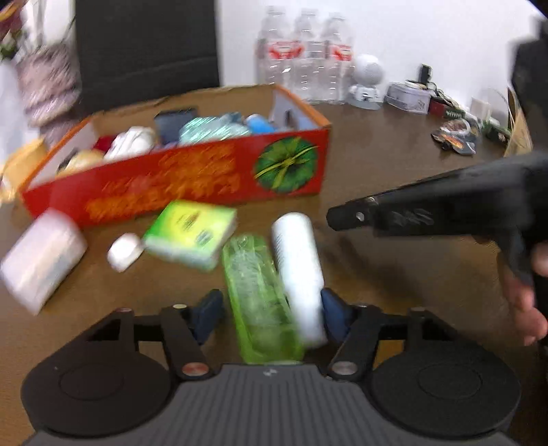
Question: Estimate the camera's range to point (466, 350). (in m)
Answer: Somewhere near 0.055 m.

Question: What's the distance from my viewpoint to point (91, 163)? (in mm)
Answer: That's 225 mm.

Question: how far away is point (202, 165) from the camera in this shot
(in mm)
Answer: Maybe 206 mm.

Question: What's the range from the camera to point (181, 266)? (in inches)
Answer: The depth is 7.5 in.

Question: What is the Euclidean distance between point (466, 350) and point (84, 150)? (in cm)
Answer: Roughly 46.3 cm.

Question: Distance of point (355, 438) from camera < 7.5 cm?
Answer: yes

